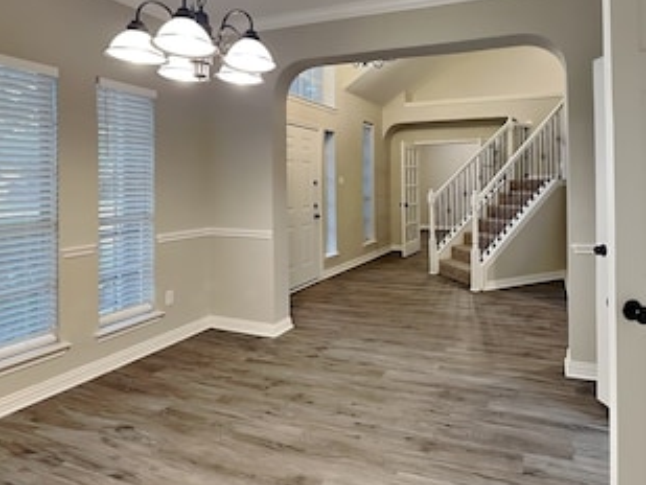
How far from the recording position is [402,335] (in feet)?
13.0

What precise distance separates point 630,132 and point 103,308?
141 inches

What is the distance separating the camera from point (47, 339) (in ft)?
11.1

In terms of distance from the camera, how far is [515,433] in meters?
2.31

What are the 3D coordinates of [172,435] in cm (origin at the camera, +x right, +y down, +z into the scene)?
(-72, 99, 270)

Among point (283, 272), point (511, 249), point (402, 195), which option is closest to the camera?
point (283, 272)

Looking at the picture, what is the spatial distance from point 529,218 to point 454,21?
3182 millimetres

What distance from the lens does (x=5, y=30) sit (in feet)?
9.67

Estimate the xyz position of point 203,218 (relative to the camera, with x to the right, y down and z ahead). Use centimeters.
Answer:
(-96, -26, 431)

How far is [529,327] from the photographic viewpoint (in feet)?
12.7

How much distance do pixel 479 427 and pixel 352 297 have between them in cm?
301

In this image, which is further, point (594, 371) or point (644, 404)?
point (594, 371)

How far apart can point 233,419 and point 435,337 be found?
1.80m

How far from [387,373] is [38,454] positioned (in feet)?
6.25

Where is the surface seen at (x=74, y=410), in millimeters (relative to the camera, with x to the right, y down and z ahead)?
(-1361, 948, 3112)

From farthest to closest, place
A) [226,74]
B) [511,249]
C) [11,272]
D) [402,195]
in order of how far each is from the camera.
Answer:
[402,195]
[511,249]
[11,272]
[226,74]

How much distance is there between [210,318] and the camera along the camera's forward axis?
176 inches

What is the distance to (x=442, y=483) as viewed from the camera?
6.61 feet

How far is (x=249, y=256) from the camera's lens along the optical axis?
4.20 m

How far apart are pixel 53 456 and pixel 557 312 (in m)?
4.00

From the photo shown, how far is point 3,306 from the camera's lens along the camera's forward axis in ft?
10.4

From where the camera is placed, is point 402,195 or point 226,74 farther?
point 402,195

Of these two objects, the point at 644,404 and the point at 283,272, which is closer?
the point at 644,404
